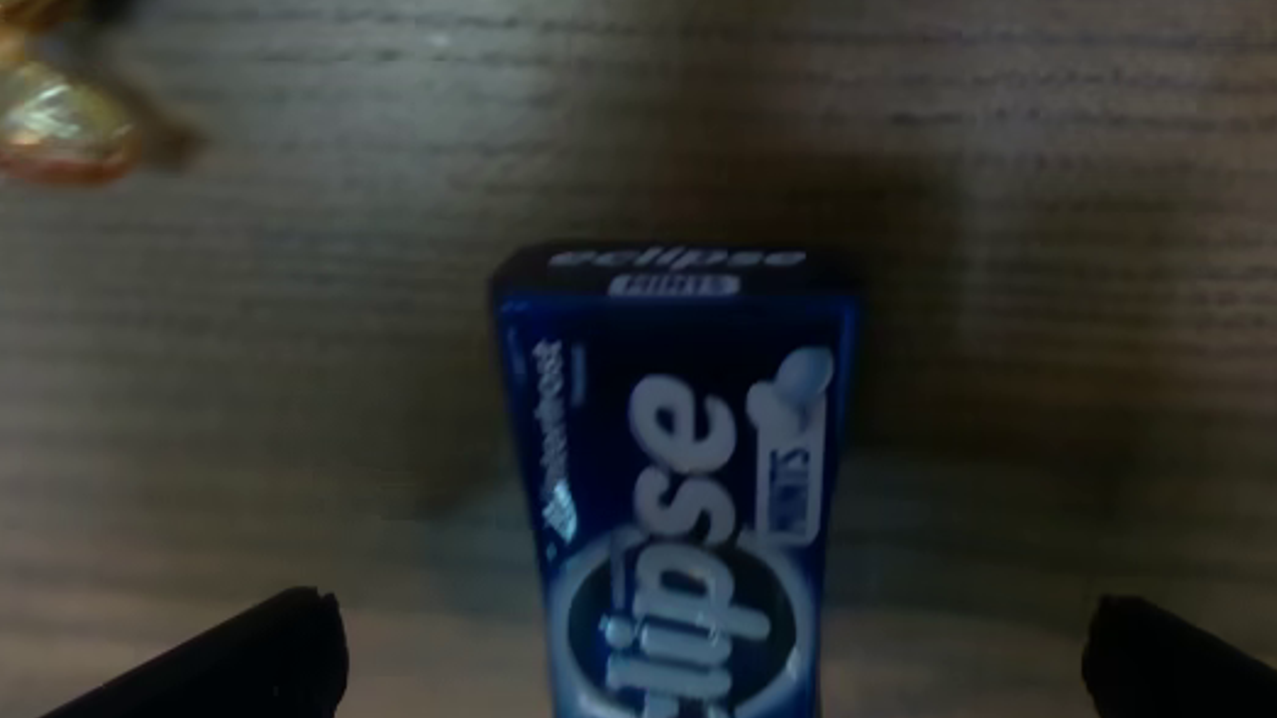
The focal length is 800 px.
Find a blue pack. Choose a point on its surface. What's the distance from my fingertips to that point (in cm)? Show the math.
Where the fingertips would meet: pixel (726, 598), depth ≈ 9.9 cm
Blue pack: pixel (675, 345), depth ≈ 7.7 cm
Forward = object depth - fingertip depth = 7.7 - 9.9 = -2.2 cm
Right of the fingertips ≈ -0.5 cm
Down from the fingertips ≈ -3.1 cm
Distance = √(forward² + right² + down²) = √((-2.2)² + (-0.5)² + (-3.1)²) = 3.8 cm
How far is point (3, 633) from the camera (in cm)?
11.7
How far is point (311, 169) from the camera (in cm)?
9.3
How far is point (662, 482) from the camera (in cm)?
8.2
